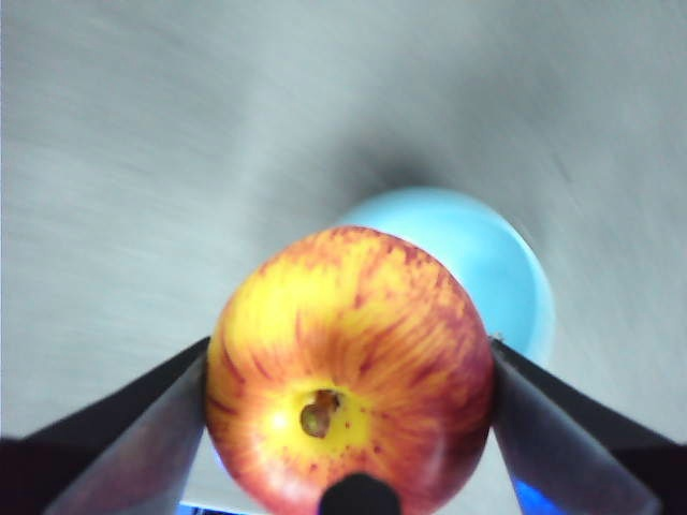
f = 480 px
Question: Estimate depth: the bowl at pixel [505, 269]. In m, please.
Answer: 0.266

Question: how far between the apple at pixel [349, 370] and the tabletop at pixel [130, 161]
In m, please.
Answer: 0.224

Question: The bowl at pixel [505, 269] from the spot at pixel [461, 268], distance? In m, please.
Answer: 0.025

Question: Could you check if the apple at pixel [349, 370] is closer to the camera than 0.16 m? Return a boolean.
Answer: true

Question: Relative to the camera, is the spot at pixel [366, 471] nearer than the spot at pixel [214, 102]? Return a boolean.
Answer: true

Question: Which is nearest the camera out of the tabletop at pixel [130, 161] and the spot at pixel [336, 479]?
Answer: spot at pixel [336, 479]

